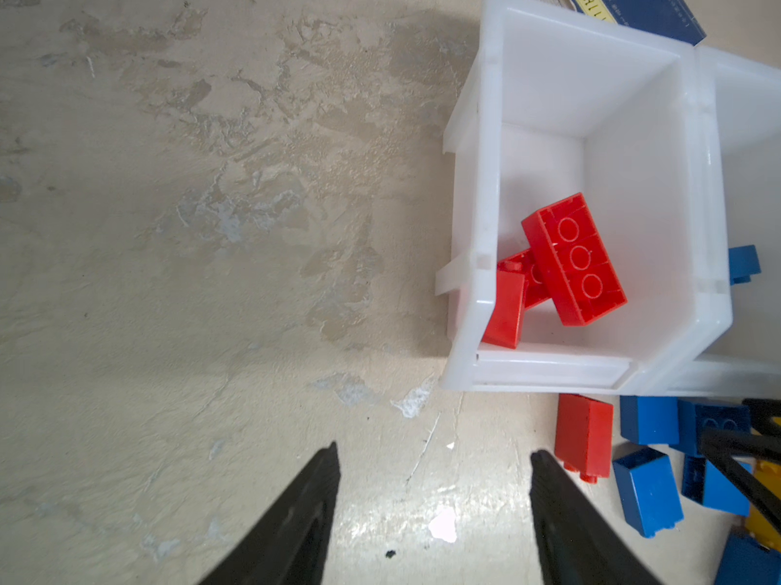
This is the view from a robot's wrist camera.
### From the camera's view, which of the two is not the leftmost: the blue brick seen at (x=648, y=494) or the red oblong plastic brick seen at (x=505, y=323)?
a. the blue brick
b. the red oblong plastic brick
a.

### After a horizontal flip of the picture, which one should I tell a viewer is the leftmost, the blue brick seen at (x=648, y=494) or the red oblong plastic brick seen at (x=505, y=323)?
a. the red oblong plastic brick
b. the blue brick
b.

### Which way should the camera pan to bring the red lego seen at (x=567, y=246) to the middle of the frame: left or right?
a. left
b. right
b.

